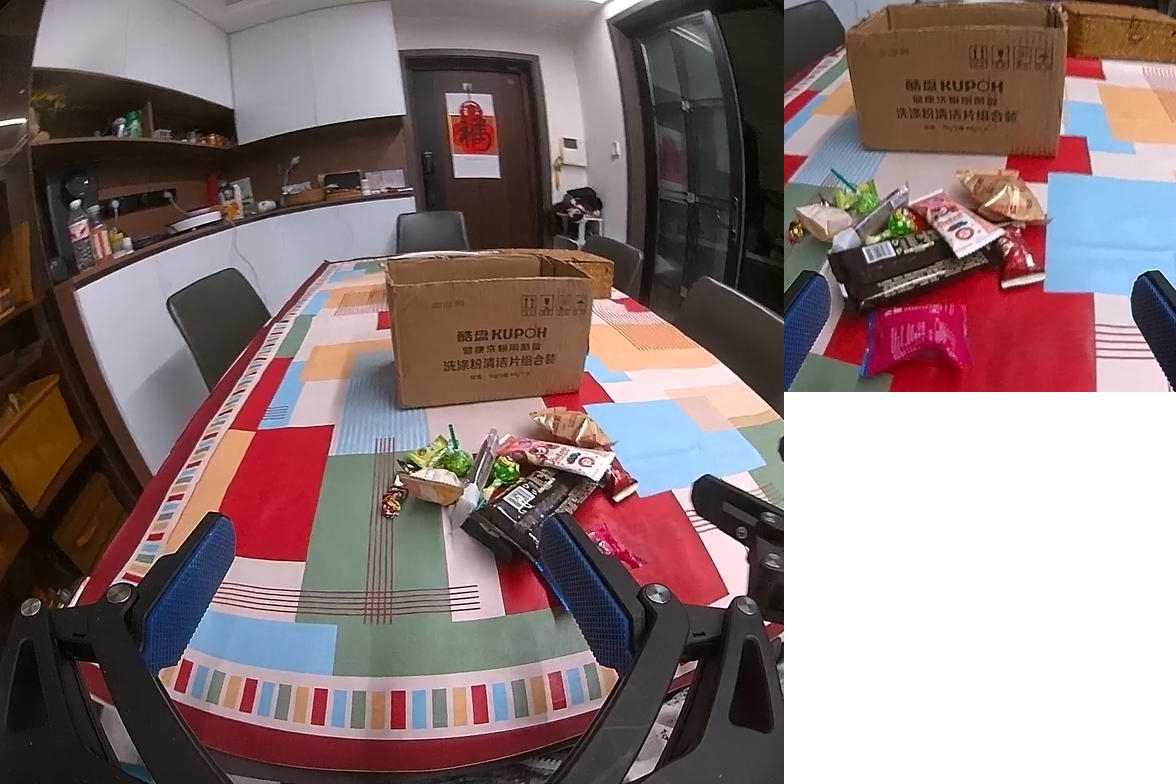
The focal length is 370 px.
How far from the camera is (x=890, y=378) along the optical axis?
219 mm

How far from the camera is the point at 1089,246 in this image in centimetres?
30.7

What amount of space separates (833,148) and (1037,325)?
0.338 meters

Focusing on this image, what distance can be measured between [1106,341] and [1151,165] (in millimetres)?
238

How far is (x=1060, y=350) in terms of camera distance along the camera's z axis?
23.3 cm

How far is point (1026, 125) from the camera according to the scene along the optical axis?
38.5 cm

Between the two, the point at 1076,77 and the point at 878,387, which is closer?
the point at 878,387

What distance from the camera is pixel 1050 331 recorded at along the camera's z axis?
0.807ft

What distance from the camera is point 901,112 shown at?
0.391m

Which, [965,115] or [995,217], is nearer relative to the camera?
[995,217]

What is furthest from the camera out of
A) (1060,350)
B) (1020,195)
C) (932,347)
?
(1020,195)

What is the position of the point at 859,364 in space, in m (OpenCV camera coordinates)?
(-0.083, 0.119, 0.226)

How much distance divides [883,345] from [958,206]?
14.0 cm

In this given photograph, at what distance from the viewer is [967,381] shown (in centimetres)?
21.8

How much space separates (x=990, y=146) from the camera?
0.408 metres

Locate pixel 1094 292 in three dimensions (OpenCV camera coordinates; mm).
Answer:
(88, 76, 270)

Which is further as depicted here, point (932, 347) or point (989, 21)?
point (989, 21)

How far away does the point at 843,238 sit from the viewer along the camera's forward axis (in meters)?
0.289

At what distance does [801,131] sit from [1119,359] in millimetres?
484

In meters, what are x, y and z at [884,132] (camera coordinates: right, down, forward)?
(-0.111, -0.073, 0.412)

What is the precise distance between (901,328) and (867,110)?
0.264 m

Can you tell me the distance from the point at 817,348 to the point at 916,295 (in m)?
0.087

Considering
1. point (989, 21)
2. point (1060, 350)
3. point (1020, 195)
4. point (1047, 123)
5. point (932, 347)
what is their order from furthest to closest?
point (989, 21)
point (1047, 123)
point (1020, 195)
point (1060, 350)
point (932, 347)
